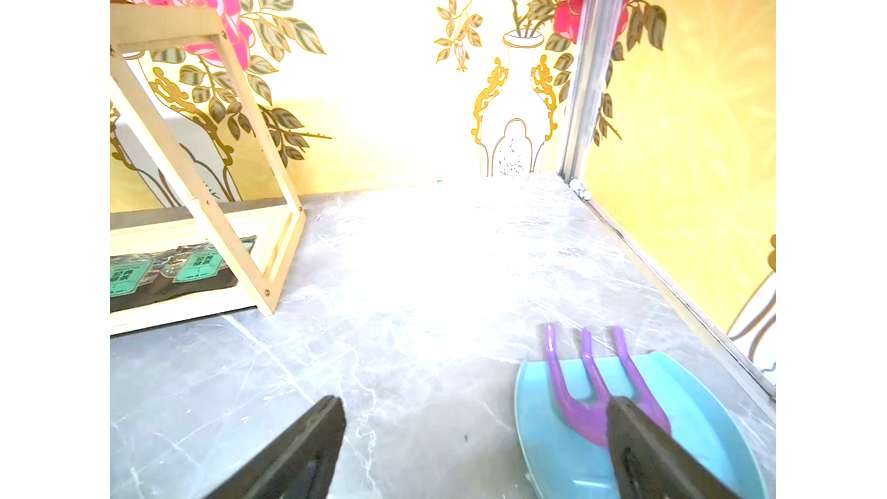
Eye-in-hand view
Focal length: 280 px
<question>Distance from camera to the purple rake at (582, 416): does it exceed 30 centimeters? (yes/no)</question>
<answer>No</answer>
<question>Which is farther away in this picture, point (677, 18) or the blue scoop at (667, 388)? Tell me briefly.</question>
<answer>Point (677, 18) is further away.</answer>
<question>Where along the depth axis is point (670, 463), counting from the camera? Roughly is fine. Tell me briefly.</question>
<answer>6 centimeters, roughly.</answer>
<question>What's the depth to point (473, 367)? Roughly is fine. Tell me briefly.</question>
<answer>Estimated at 24 centimeters.</answer>
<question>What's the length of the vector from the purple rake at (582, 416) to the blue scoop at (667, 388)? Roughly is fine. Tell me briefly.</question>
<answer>I get 8 centimeters.</answer>
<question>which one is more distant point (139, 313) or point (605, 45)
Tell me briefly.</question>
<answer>Point (605, 45), I'd say.</answer>
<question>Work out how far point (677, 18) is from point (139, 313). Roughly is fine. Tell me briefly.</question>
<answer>I get 63 centimeters.</answer>
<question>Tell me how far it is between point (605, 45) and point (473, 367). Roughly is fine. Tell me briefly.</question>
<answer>Straight line: 49 centimeters.</answer>
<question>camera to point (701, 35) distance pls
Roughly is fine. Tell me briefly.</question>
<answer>27 centimeters, roughly.</answer>
